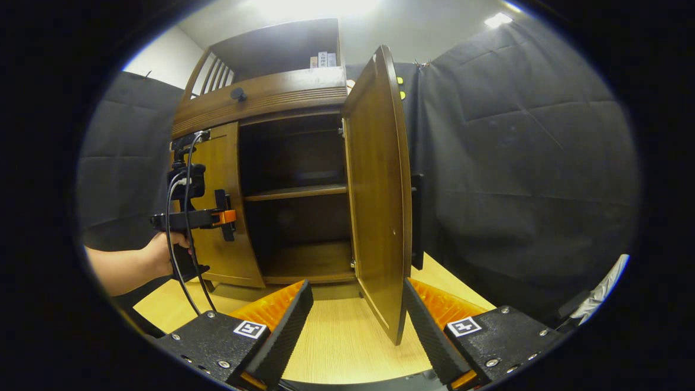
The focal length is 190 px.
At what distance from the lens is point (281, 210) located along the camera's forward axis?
690 mm

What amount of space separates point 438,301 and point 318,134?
26.10 inches

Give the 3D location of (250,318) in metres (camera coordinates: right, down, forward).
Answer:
(-0.057, 0.079, 0.076)

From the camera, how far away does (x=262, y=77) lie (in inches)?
13.62

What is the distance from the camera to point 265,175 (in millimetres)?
644

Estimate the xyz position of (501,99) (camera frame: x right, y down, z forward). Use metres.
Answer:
(0.570, -0.416, 0.444)

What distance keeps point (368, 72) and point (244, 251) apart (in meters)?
0.481

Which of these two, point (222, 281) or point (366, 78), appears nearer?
point (366, 78)

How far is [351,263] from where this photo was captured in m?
0.460

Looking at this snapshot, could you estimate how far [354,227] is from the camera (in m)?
0.415

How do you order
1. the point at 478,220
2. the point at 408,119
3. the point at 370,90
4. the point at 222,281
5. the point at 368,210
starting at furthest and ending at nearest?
1. the point at 408,119
2. the point at 478,220
3. the point at 222,281
4. the point at 368,210
5. the point at 370,90

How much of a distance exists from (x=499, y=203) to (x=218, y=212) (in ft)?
2.750

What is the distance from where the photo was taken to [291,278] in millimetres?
449

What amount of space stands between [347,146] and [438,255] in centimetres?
80.3

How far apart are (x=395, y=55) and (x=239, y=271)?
1531mm

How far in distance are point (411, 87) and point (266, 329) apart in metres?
1.260

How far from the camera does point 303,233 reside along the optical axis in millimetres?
715

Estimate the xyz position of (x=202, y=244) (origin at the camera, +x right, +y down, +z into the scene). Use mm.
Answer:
(-398, 148, 389)

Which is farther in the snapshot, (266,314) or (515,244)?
(515,244)

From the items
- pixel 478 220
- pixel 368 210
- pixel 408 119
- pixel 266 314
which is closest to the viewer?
pixel 266 314

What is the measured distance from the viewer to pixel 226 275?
16.07 inches

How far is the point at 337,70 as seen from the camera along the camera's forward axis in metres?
0.373

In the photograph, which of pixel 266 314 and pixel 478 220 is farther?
pixel 478 220
